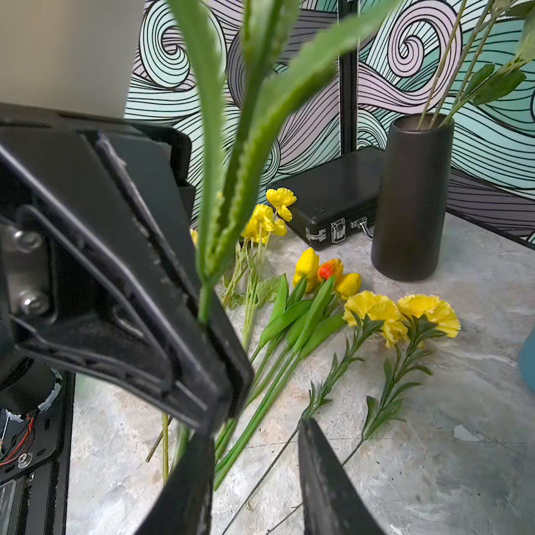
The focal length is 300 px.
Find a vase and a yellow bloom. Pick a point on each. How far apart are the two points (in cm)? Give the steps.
Vase: at (416, 166), depth ≈ 37.5 cm
Yellow bloom: at (416, 305), depth ≈ 37.9 cm
Offset in the image plane ≈ 16.3 cm
Depth offset = 37.9 - 37.5 = 0.4 cm
Straight-line distance = √(offset in the image plane² + depth offset²) = √(16.3² + 0.4²) = 16.3 cm
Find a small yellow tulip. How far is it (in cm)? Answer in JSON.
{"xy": [345, 283], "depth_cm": 45.7}
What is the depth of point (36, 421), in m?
0.393
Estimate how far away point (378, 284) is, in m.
0.486
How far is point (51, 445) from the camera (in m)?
0.364
